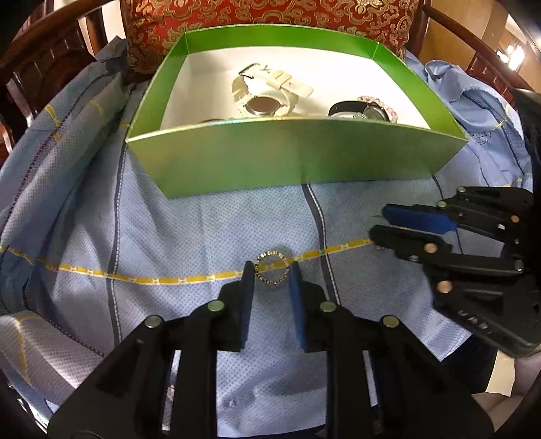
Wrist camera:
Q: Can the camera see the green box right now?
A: yes
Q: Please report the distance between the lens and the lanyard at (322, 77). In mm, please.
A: This image doesn't seem to have a lanyard in it.
